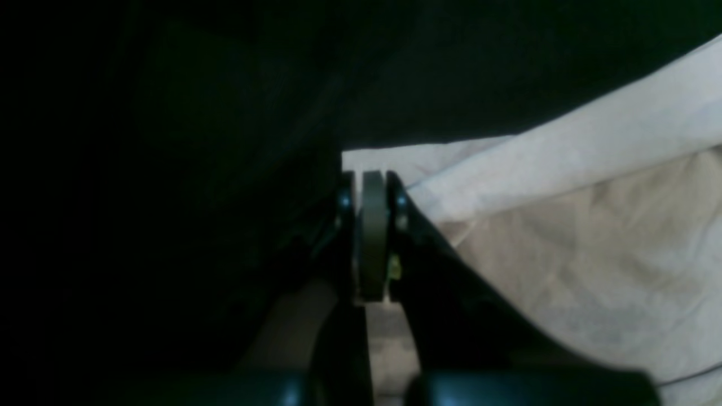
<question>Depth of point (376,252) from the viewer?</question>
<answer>97 millimeters.</answer>
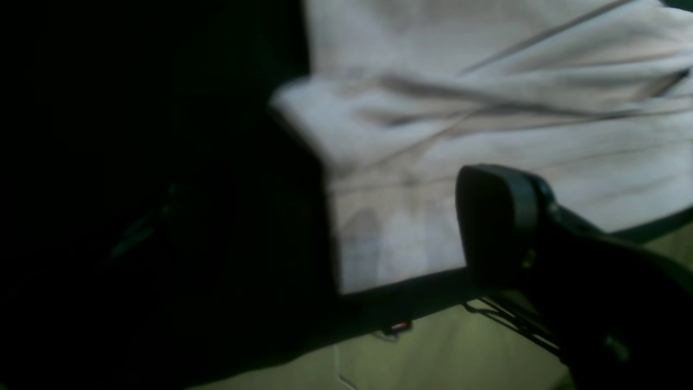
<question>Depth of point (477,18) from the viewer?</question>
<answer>182 millimeters.</answer>
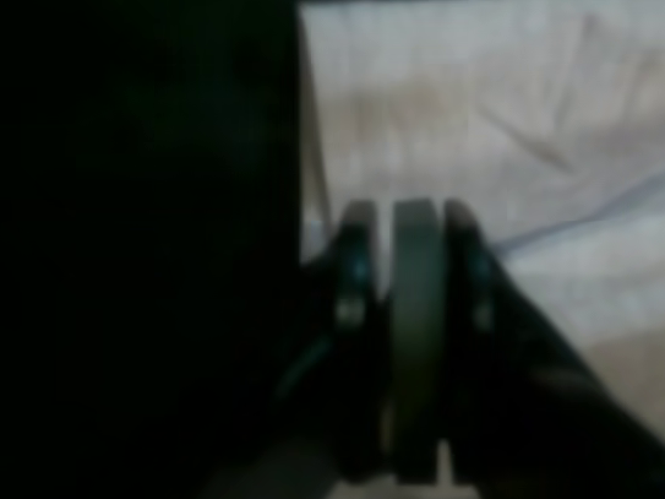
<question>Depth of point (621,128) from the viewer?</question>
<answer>154 millimeters.</answer>
